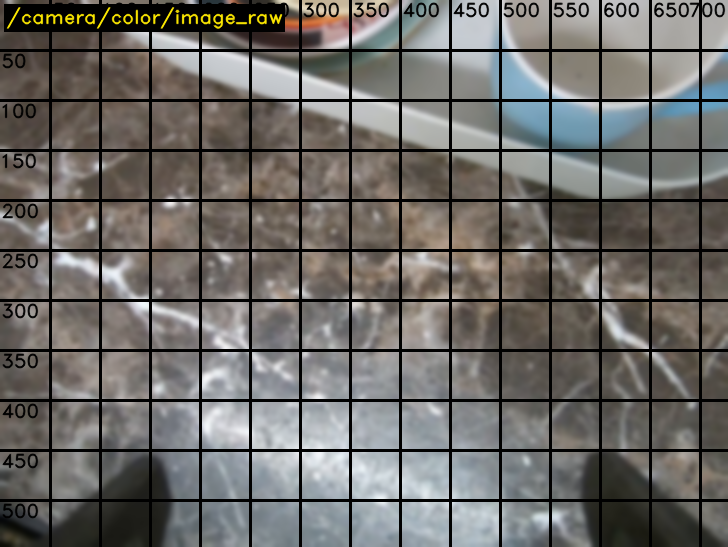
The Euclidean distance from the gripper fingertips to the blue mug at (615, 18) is 8 inches.
